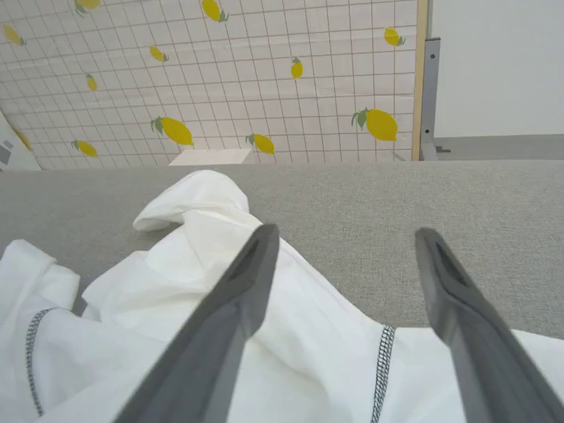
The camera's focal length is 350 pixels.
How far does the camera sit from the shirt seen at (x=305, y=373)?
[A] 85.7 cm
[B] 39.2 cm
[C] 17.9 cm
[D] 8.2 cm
C
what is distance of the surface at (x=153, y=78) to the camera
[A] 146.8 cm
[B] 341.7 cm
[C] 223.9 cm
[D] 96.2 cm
D
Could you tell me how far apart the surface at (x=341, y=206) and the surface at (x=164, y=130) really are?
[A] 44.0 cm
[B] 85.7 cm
B
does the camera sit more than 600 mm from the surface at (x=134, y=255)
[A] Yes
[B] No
B
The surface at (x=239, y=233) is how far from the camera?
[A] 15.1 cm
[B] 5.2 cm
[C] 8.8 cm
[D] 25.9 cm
D
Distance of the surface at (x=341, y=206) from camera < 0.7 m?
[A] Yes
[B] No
A
